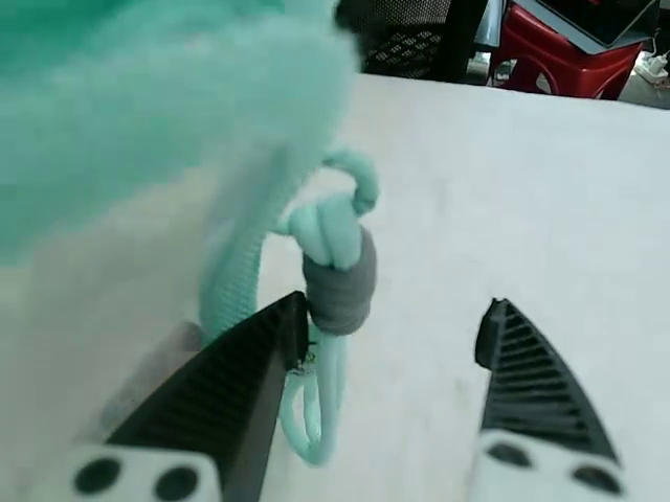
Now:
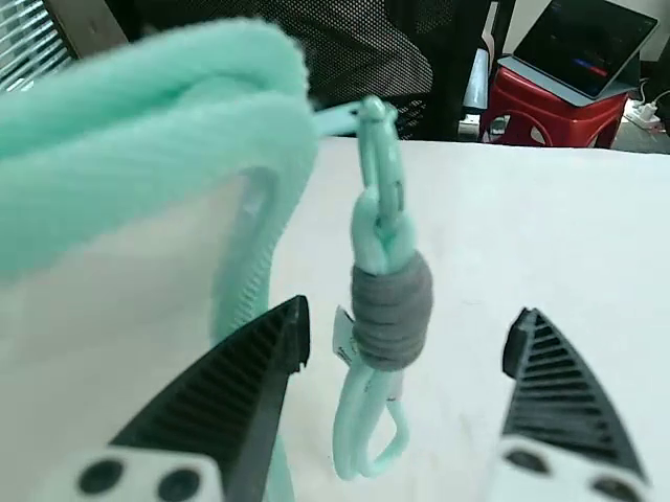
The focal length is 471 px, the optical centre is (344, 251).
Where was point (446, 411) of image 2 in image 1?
[440, 373]
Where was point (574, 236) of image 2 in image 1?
[586, 196]
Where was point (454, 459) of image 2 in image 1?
[446, 424]
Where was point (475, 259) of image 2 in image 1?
[481, 214]
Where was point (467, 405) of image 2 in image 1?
[462, 368]
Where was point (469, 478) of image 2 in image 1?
[460, 444]
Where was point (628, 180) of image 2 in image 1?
[648, 138]
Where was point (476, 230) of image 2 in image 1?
[484, 182]
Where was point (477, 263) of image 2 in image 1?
[483, 217]
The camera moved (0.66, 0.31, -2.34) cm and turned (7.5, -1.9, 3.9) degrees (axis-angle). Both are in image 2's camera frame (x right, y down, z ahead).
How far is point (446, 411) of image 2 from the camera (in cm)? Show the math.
Match in image 1: (440, 373)
Lens distortion: small
Corrected for the turn = (440, 373) rotated by (-7.5, 1.9, -3.9) degrees = (472, 435)
Shift in x = 472 - 446 = 26 px
Pixels from centre = 472 - 344 = 128 px
Depth = (focal length · move right - pixels from centre · move ahead) / shift = (471 · 0.66 - 128 · (-2.34)) / 26 = (310.86 - (-299.52)) / 26 = 610.38 / 26 = 23.5 cm
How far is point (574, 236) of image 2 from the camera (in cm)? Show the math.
Match in image 1: (586, 196)
Lens distortion: small
Corrected for the turn = (586, 196) rotated by (-7.5, 1.9, -3.9) degrees = (602, 240)
Shift in x = 602 - 574 = 28 px
Pixels from centre = 602 - 344 = 258 px
Depth = (focal length · move right - pixels from centre · move ahead) / shift = (471 · 0.66 - 258 · (-2.34)) / 28 = (310.86 - (-603.72)) / 28 = 914.58 / 28 = 32.7 cm
